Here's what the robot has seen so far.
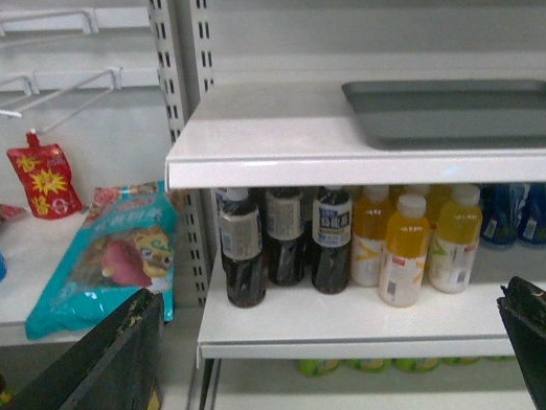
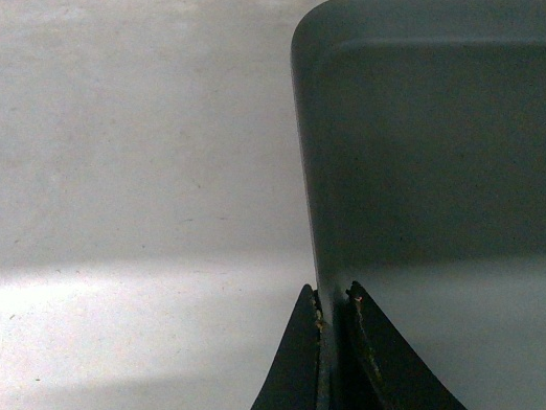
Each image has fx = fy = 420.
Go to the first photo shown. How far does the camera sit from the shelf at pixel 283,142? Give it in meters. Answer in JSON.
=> {"result_m": 0.513}
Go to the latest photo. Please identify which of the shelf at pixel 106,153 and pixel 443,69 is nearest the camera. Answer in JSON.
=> {"result": "pixel 443,69"}
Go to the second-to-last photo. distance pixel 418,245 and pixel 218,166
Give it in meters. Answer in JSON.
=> {"result_m": 0.325}
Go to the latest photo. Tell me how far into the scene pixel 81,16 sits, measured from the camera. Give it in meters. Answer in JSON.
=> {"result_m": 0.280}
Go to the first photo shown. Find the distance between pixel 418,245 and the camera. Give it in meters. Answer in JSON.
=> {"result_m": 0.613}
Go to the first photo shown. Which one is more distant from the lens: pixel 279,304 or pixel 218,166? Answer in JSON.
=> {"result": "pixel 279,304"}
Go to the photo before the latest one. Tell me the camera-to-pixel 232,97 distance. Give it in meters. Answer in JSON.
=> {"result_m": 0.692}
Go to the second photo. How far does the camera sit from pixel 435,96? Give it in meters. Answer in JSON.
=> {"result_m": 0.144}
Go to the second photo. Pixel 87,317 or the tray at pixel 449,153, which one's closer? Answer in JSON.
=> {"result": "tray at pixel 449,153"}
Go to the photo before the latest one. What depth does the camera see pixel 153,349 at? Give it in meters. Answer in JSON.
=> {"result_m": 0.110}
